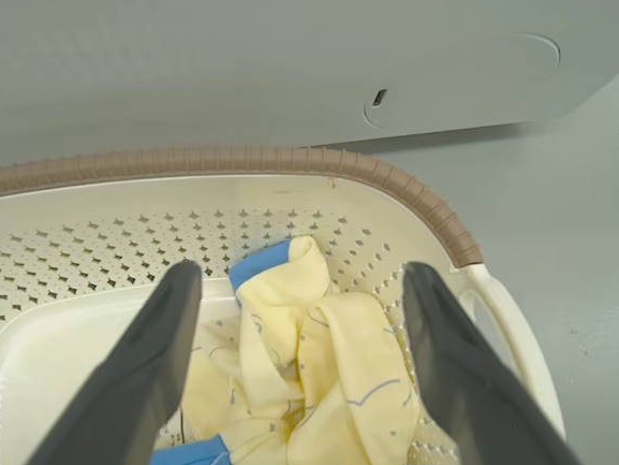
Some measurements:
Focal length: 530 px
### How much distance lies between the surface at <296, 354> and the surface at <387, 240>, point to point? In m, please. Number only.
0.081

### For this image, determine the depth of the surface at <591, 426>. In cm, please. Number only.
36.3

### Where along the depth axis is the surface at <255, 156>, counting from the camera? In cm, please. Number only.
23.1

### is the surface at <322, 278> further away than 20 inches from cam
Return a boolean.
false

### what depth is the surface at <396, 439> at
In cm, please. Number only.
23.0

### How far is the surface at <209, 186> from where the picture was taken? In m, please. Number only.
0.241

